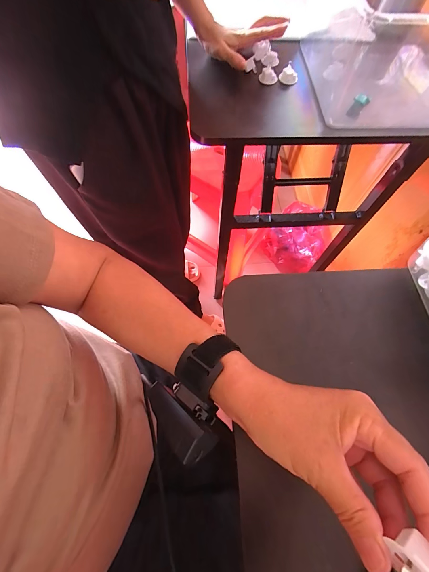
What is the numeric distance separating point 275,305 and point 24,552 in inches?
11.47

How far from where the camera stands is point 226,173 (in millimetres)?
503

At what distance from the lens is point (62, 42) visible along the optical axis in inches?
11.28

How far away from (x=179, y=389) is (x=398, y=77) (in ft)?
2.505

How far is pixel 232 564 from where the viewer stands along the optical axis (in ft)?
1.013

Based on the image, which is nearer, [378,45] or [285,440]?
[285,440]

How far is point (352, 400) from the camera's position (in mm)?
179

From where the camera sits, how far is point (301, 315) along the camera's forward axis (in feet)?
0.986

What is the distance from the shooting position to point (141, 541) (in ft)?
1.073

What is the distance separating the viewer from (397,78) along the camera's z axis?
1.865 feet

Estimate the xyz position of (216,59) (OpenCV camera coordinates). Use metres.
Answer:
(0.003, -0.405, 0.475)

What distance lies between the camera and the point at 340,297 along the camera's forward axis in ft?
1.021

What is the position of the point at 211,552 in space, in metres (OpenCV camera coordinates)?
(-0.004, 0.321, 0.320)

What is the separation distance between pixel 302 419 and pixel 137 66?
422mm

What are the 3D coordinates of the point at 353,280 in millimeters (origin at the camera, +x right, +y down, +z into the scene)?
(167, -7, 319)

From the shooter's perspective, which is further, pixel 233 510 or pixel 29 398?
pixel 233 510

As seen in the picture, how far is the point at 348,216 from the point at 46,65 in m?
0.654

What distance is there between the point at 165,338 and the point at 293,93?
0.504 metres

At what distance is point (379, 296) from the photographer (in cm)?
31.9

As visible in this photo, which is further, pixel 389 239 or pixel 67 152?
pixel 389 239

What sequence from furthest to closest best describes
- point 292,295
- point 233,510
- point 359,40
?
point 359,40 → point 233,510 → point 292,295

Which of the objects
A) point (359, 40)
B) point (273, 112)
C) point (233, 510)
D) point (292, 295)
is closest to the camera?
point (292, 295)

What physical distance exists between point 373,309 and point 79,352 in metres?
0.338
